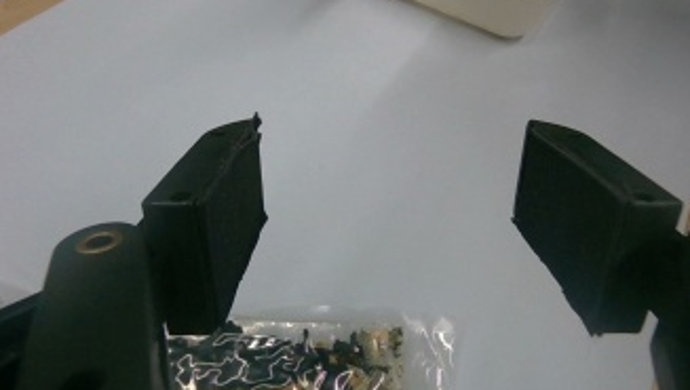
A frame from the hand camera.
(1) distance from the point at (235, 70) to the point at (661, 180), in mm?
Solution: Roughly 317 millimeters.
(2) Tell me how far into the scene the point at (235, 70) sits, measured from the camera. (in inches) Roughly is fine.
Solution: Roughly 14 inches.
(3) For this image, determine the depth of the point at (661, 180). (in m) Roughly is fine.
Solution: Roughly 0.30 meters.
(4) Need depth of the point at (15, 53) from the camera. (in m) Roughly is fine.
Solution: Roughly 0.35 meters.
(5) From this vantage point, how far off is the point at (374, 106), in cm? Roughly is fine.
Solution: Roughly 33 centimeters.
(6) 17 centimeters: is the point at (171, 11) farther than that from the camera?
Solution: Yes.
